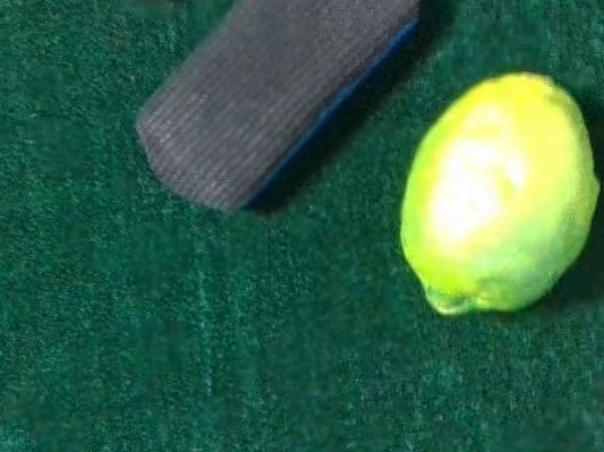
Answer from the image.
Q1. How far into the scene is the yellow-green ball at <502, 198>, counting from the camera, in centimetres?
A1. Approx. 31.2cm.

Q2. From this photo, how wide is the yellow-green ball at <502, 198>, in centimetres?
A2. Approx. 6.4cm.

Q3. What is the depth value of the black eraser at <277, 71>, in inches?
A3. Approx. 14.2in.

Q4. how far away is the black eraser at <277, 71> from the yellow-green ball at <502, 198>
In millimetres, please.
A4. Approx. 97mm.

